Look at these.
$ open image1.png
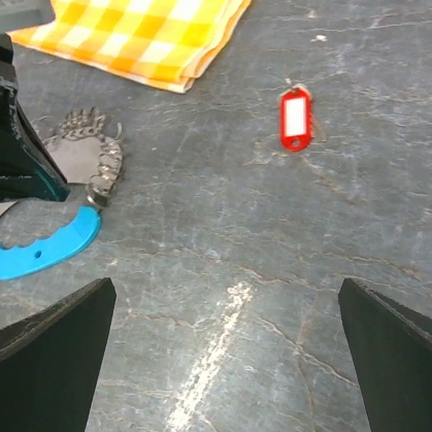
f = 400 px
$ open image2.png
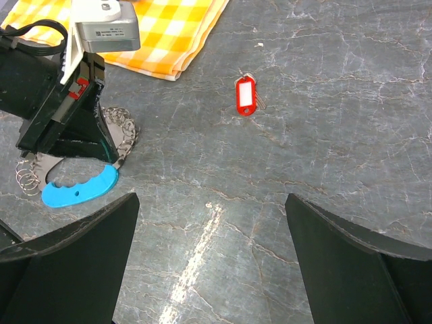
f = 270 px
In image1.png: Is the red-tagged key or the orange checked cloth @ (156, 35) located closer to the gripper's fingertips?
red-tagged key
